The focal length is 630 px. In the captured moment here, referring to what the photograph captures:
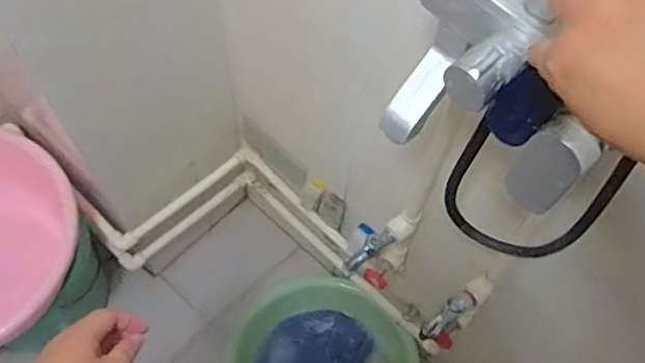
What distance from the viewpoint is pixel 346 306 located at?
5.027ft

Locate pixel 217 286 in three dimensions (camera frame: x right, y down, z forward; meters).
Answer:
(-0.271, 0.273, 1.642)

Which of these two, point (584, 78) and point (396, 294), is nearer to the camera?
point (584, 78)

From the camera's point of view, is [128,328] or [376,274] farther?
[376,274]

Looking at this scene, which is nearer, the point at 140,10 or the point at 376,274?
the point at 140,10

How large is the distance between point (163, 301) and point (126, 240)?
0.348 metres

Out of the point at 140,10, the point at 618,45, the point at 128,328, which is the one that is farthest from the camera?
the point at 140,10

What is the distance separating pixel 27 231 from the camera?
4.368 ft

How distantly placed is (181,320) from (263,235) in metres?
0.302

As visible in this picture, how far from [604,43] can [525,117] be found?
0.146 metres

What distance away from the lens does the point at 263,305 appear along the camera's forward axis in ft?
5.079

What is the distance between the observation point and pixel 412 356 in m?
1.426

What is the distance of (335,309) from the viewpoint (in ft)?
5.048

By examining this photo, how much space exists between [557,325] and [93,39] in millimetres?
1114

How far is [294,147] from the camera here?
1.267 meters

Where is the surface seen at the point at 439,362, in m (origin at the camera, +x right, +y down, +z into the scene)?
(0.302, 0.468, 1.593)

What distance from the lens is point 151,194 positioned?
136.6 centimetres

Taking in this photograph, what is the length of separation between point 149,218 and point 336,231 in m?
0.396

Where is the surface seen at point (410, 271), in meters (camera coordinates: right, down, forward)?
(0.200, 0.207, 1.426)

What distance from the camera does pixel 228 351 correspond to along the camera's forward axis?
1524mm

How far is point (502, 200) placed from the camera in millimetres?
855

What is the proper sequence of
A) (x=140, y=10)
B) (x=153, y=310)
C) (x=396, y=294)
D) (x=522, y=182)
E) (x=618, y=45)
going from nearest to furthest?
(x=618, y=45) → (x=522, y=182) → (x=140, y=10) → (x=396, y=294) → (x=153, y=310)

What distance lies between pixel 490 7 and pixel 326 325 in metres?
1.170
